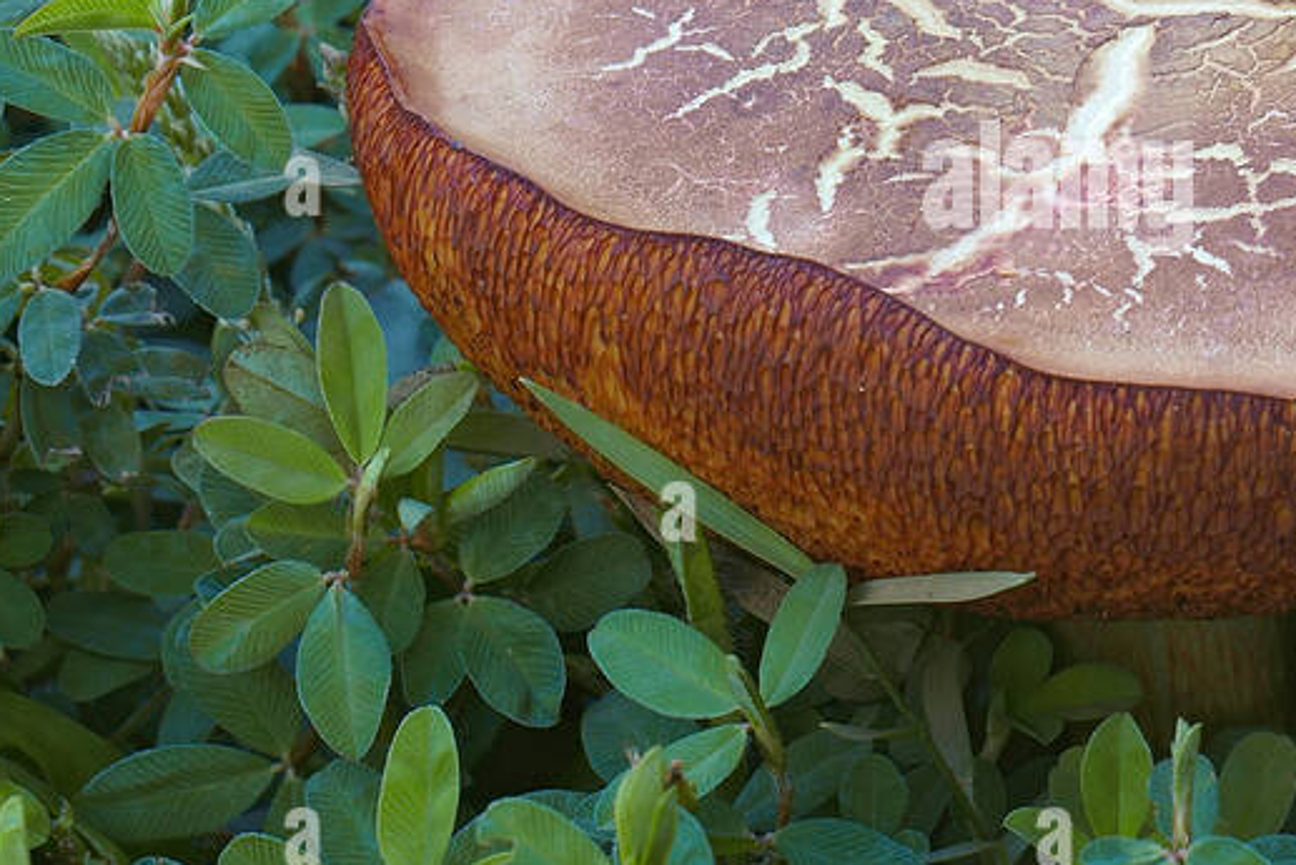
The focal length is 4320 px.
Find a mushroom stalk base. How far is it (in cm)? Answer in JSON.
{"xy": [1196, 668], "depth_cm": 36.9}
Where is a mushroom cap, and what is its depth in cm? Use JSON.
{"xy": [1184, 81], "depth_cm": 33.0}
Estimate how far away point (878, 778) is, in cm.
35.2
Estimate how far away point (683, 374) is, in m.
0.317
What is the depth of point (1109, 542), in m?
0.314
